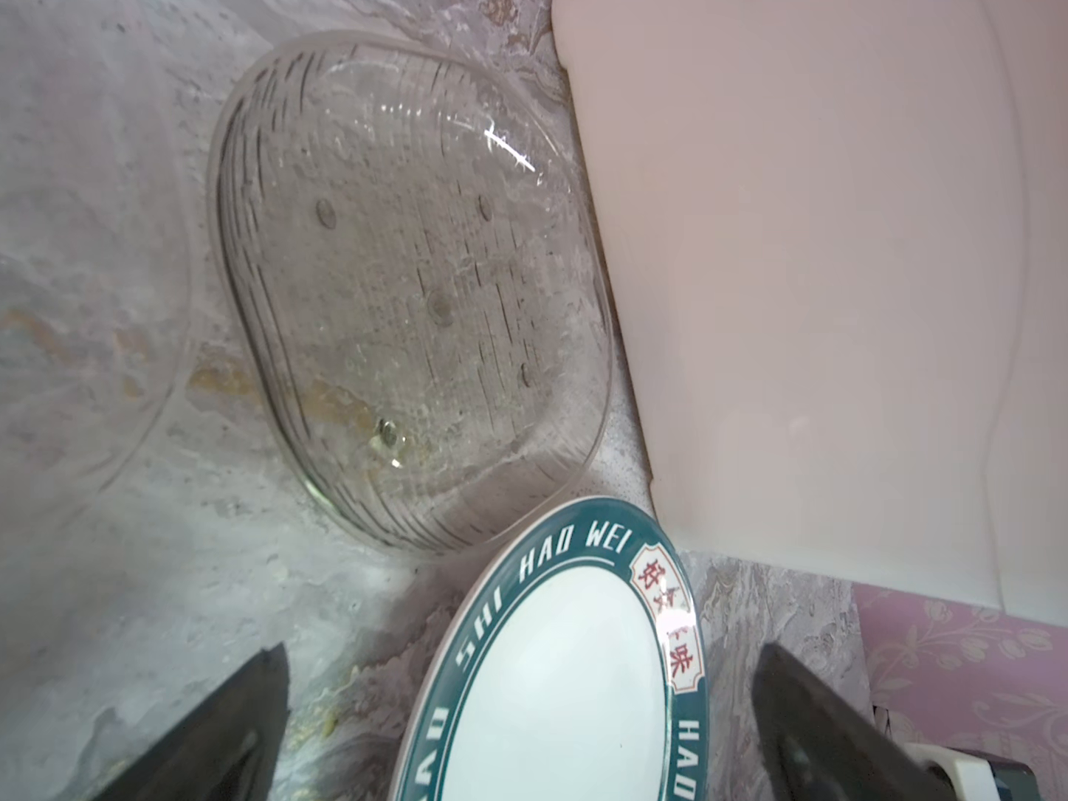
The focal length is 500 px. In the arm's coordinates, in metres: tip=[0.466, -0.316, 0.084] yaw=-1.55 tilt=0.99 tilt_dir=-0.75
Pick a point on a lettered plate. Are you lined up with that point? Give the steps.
Lettered plate: at (553, 691)
Spot straight below the gripper: (349, 610)
Gap right in the picture ≈ 0.083 m
Gap up in the picture ≈ -0.041 m
Picture right, in the arm's axes = (cos(yaw), sin(yaw)) = (cos(-1.55), sin(-1.55)) = (0.021, -1.000)
Picture up, in the arm's axes = (-sin(yaw), cos(yaw)) = (1.000, 0.021)
Move = gap right · picture right + gap up · picture up = 0.083 · (0.021, -1.000) + (-0.041) · (1.000, 0.021) = (-0.039, -0.084) m
New position = tip + move = (0.466, -0.316) + (-0.039, -0.084) = (0.427, -0.400) m
Distance to move = √((-0.039)² + (-0.084)²) = 0.093 m
Lined up (within 0.02 m)? 0.093 ≥ 0.02, so no
